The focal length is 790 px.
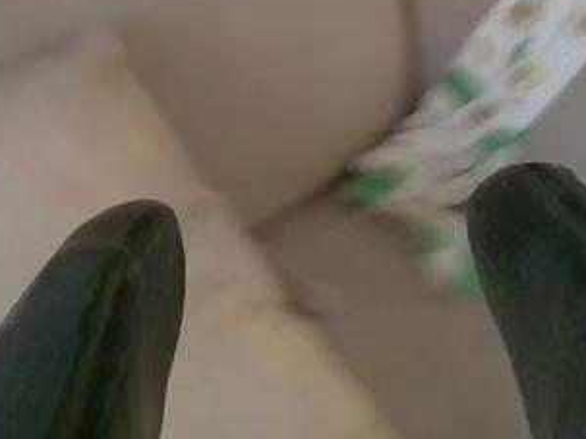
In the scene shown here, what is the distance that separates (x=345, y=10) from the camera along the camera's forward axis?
0.798 m

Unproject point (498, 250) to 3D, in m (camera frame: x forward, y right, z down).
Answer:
(0.100, 0.025, 0.004)

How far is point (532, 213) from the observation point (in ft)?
0.299

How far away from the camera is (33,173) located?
498mm

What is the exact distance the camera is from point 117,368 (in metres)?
0.069

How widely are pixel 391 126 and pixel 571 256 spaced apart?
0.795m

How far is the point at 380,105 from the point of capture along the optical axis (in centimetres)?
84.9

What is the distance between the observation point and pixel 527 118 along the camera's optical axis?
0.782m

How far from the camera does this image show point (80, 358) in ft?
0.217

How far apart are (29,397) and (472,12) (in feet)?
2.709

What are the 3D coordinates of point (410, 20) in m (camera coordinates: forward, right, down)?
(0.855, 0.130, -0.219)

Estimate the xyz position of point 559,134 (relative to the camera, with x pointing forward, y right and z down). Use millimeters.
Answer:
(765, 256, -83)

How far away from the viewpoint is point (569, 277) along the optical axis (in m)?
0.080

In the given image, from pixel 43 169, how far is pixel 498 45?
0.500 meters

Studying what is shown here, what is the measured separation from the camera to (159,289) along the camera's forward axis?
0.089 meters
